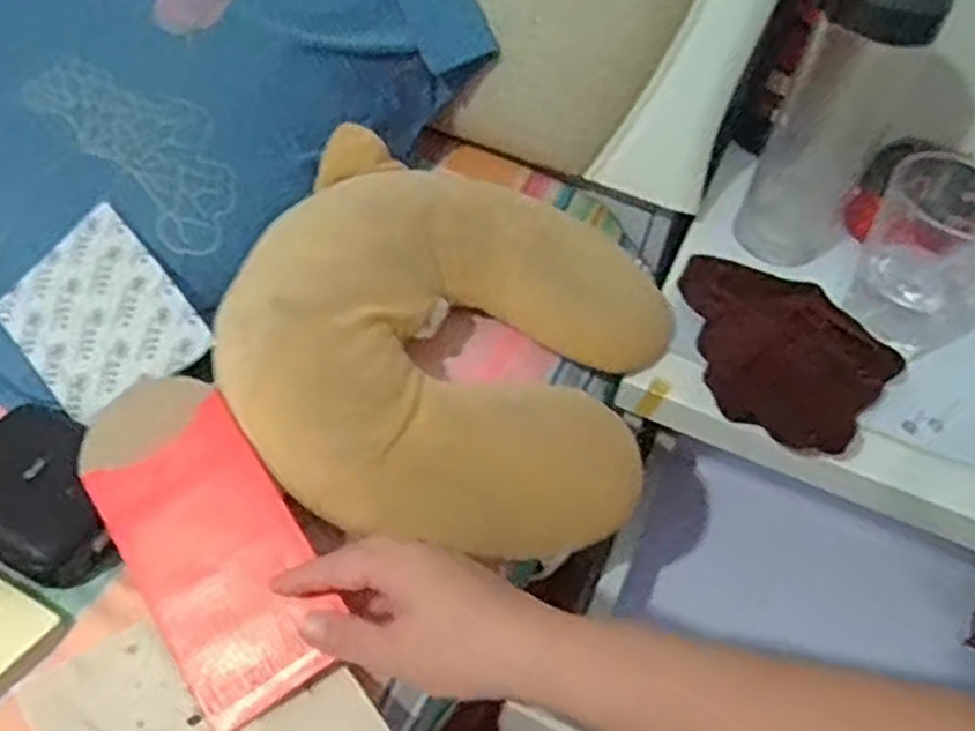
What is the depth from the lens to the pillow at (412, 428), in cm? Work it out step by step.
Edges: (216, 309), (642, 489)
Real size across the line of sight ≈ 29.8 cm
Apparent size = √((642 - 216)² + (489 - 309)²) = 462 px
Focal length ≈ 880 px
Depth = focal length × real size / apparent size = 880 × 29.8 / 462 = 56.8 cm
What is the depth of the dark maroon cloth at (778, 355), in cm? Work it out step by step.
Edges: (679, 277), (869, 408)
Real size across the line of sight ≈ 16.1 cm
Apparent size = √((869 - 679)² + (408 - 277)²) = 231 px
Depth = focal length × real size / apparent size = 880 × 16.1 / 231 = 61.3 cm
